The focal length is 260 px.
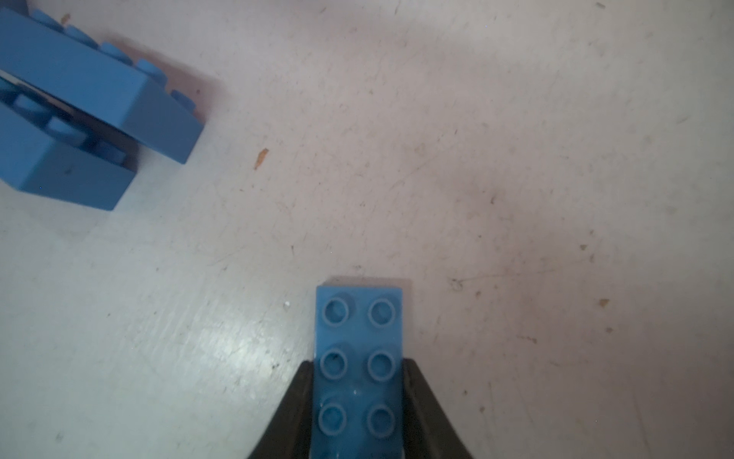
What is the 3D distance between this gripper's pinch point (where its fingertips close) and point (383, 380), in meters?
0.015

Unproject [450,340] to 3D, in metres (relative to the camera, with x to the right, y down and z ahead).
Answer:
(0.038, 0.040, 0.099)

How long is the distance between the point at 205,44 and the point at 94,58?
0.153 ft

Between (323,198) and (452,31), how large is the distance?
92 millimetres

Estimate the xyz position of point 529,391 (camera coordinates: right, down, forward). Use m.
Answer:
(0.066, 0.057, 0.095)

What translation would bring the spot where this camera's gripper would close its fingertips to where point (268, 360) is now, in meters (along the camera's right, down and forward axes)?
(-0.032, -0.002, 0.007)

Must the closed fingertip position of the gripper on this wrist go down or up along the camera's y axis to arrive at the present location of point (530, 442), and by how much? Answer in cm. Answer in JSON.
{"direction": "down", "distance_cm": 2.2}

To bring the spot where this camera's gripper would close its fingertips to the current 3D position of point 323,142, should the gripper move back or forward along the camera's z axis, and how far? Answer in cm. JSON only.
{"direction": "forward", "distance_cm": 1.7}

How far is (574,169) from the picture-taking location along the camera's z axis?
0.345ft

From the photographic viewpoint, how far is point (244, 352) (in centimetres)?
10.2

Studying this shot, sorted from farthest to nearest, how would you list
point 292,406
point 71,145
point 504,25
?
point 504,25, point 71,145, point 292,406

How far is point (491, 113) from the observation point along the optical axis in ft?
0.360

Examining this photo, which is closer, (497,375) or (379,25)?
(497,375)

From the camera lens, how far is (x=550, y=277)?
0.100 meters

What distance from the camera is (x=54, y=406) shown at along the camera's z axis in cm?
10.3

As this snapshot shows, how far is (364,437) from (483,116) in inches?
4.84

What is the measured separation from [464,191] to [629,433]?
0.326 ft

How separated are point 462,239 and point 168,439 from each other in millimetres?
137

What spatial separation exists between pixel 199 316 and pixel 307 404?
0.191 feet

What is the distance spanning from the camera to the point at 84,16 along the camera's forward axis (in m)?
0.125

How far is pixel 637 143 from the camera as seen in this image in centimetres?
10.5

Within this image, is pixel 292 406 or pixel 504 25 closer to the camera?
pixel 292 406

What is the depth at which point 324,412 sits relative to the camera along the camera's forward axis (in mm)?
85

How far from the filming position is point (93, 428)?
102 millimetres

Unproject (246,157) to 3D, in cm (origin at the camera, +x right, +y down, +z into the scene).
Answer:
(-4.6, -2.9, 11.2)

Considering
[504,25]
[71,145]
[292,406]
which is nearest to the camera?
[292,406]
